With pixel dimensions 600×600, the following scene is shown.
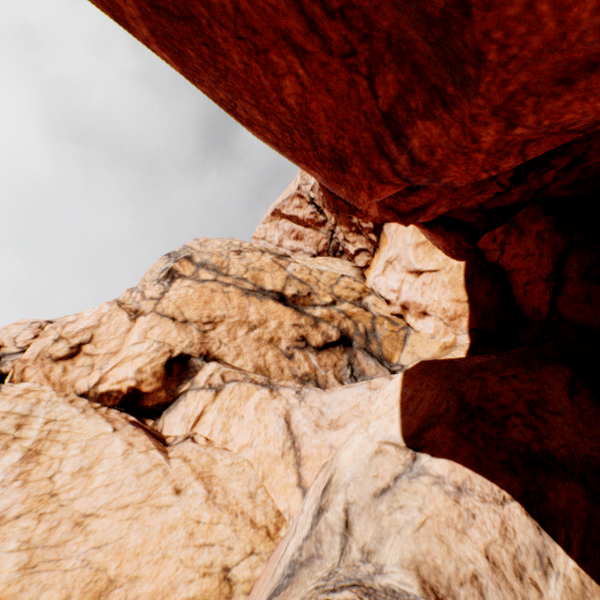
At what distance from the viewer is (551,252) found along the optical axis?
584 inches

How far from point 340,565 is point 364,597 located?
605mm

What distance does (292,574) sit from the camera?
13.3ft

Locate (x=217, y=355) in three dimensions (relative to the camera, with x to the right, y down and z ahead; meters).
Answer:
(-4.48, 3.05, 16.39)

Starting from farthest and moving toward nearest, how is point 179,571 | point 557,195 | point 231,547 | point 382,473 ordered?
1. point 557,195
2. point 231,547
3. point 179,571
4. point 382,473

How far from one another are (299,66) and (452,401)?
467 centimetres

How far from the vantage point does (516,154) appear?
241cm

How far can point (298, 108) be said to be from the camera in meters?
2.62

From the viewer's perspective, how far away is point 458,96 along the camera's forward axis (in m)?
1.84

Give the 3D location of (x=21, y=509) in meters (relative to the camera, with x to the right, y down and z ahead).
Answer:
(-8.19, 6.15, 8.81)

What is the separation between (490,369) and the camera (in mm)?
4840

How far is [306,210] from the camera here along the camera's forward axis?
36406 mm

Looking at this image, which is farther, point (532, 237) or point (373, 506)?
point (532, 237)

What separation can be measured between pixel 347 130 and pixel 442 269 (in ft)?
62.2

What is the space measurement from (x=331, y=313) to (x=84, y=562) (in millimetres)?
16462

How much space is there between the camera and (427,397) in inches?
190

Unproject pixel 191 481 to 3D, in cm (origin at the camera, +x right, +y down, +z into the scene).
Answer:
(-343, 575, 952)

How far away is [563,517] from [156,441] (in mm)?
12751

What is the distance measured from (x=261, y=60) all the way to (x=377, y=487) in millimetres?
5079

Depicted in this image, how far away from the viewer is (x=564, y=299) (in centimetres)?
1483

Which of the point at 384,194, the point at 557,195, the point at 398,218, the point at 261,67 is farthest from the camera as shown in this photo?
the point at 557,195

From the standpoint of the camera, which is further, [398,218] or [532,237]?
[532,237]

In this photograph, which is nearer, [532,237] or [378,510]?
[378,510]
